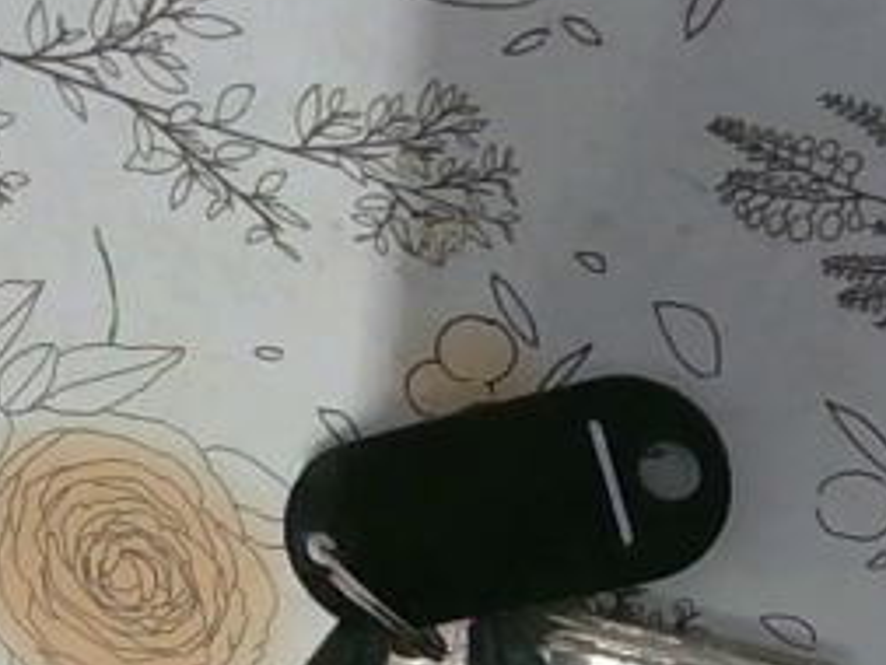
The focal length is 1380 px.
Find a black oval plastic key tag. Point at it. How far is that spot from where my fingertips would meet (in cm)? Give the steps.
Where the fingertips would meet: at (429, 635), depth ≈ 14.9 cm
Black oval plastic key tag: at (576, 491), depth ≈ 13.9 cm
Ahead = object depth - fingertip depth = 13.9 - 14.9 = -1.0 cm
Right of the fingertips ≈ 1.5 cm
Down from the fingertips ≈ -1.6 cm
Straight-line distance = √(ahead² + right² + down²) = √((-1.0)² + 1.5² + (-1.6)²) = 2.4 cm
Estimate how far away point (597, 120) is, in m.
0.13
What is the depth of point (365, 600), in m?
0.14
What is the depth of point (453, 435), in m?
0.14
